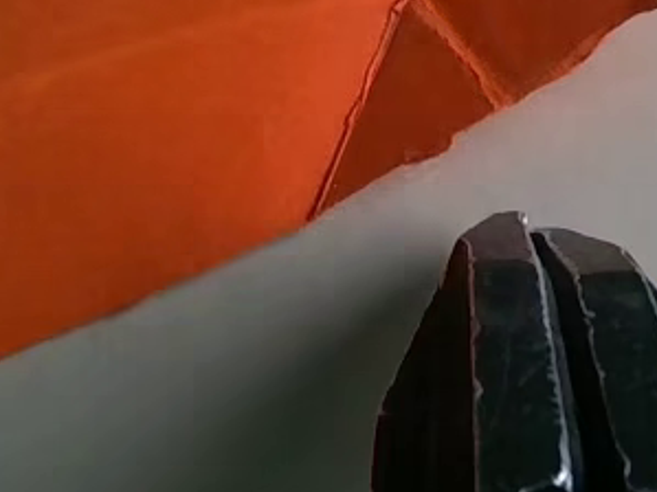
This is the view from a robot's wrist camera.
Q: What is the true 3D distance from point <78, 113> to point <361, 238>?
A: roughly 37 millimetres
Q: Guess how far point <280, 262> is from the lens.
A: That's 105 millimetres.
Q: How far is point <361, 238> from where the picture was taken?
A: Its depth is about 107 millimetres.
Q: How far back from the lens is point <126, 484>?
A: Close to 98 millimetres.
